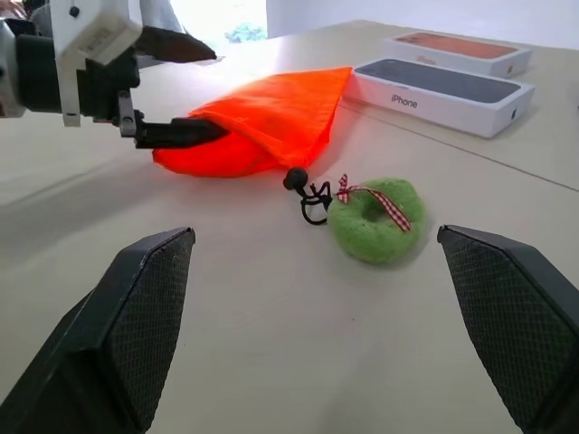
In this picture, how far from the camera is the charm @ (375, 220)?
~0.218 meters

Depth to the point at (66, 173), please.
~0.301 meters

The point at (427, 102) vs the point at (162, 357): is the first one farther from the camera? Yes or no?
Yes

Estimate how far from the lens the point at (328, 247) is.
~0.215 meters

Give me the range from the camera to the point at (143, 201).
~0.263 meters

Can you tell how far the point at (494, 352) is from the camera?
~0.075 meters

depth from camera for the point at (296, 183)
~0.258 meters

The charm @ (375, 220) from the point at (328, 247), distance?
~0.034 meters

